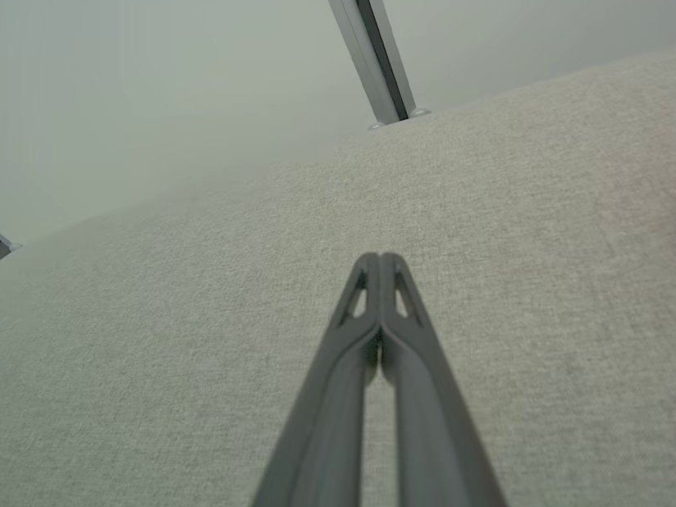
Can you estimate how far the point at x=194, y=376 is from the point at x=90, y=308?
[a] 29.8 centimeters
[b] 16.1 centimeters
[b] 16.1 centimeters
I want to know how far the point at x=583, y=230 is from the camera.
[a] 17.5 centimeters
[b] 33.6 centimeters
[a] 17.5 centimeters
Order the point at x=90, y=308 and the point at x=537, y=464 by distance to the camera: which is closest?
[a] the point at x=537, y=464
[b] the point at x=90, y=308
[a] the point at x=537, y=464
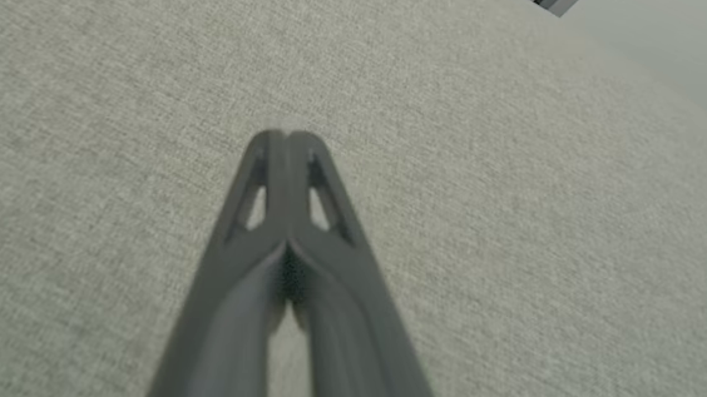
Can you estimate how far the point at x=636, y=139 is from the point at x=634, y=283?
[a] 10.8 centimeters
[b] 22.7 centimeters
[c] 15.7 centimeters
[a] 10.8 centimeters
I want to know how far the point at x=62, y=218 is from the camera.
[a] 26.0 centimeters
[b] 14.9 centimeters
[b] 14.9 centimeters
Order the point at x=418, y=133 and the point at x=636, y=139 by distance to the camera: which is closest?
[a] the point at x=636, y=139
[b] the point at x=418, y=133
[b] the point at x=418, y=133
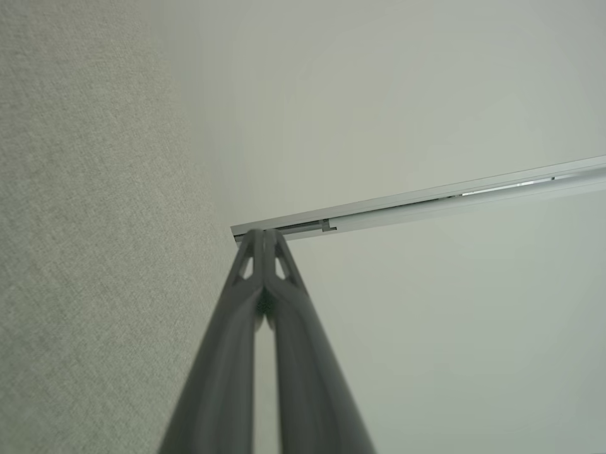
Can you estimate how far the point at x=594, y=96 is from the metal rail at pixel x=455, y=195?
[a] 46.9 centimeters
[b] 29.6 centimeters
[b] 29.6 centimeters
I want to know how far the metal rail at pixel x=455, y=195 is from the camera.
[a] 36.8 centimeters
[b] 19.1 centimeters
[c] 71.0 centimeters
[c] 71.0 centimeters
